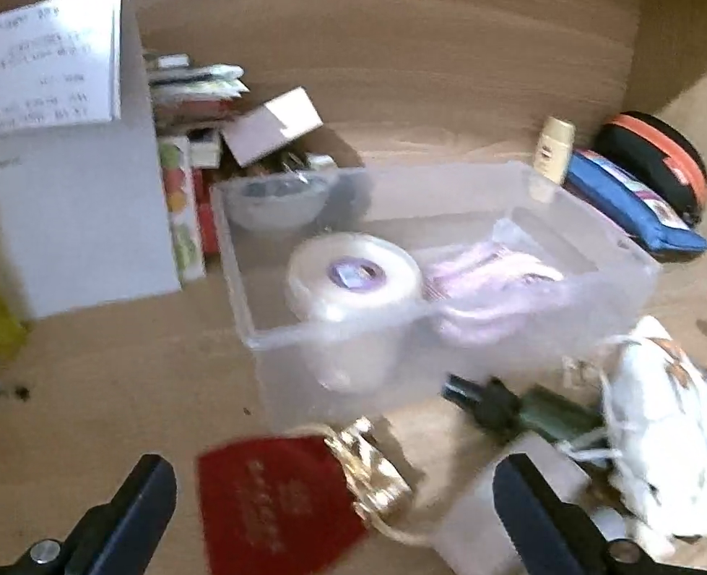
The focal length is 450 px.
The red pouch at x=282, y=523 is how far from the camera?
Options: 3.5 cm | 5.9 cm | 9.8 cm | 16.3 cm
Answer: 16.3 cm
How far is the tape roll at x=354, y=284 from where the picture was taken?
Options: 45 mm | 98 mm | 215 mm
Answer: 215 mm
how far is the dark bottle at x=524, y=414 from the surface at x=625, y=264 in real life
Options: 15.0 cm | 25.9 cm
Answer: 15.0 cm
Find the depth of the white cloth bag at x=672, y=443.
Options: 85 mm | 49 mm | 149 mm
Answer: 149 mm
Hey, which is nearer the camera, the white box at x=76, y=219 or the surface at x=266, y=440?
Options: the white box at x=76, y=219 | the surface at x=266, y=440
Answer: the surface at x=266, y=440
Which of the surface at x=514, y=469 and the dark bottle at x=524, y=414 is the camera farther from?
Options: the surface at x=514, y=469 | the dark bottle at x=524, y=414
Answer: the dark bottle at x=524, y=414
